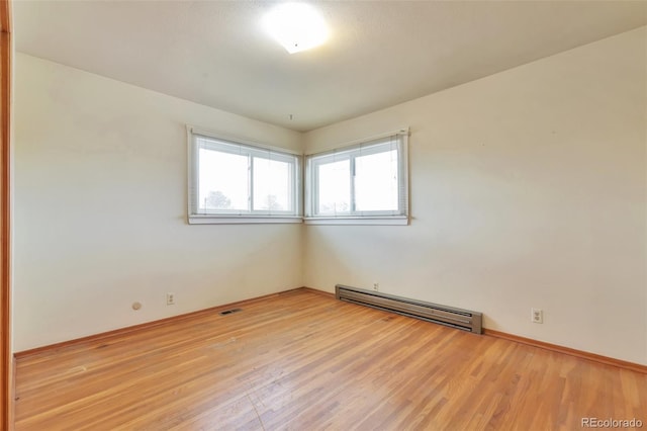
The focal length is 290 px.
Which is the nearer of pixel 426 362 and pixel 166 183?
pixel 426 362

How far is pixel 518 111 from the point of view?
2.67 meters

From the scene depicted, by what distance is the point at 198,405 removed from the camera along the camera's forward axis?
1.74 metres

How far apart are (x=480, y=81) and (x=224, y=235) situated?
3283mm

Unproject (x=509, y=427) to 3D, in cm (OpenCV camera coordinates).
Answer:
(98, 112, 156)

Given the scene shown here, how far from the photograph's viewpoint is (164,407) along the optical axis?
5.65 ft

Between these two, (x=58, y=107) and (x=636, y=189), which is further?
(x=58, y=107)

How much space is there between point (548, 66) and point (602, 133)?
2.33 ft

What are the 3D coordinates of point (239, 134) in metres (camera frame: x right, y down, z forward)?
(-1.11, -1.07, 3.86)

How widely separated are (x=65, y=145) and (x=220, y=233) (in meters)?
1.68

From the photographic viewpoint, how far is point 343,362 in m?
2.25

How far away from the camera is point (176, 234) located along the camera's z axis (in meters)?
3.26

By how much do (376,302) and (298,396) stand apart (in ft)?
6.37

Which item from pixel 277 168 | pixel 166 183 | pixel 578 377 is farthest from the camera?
pixel 277 168

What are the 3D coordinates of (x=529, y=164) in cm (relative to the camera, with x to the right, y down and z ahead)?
(183, -45, 261)

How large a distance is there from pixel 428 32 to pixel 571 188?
1.71m

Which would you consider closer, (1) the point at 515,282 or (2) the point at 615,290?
(2) the point at 615,290

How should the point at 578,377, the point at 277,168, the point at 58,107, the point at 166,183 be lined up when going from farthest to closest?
the point at 277,168, the point at 166,183, the point at 58,107, the point at 578,377

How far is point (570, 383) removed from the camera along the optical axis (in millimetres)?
1967

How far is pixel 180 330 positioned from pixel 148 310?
1.40ft

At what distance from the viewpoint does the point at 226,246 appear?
12.1ft

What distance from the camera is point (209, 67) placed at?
2.63 metres

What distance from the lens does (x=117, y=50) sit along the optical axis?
235 cm
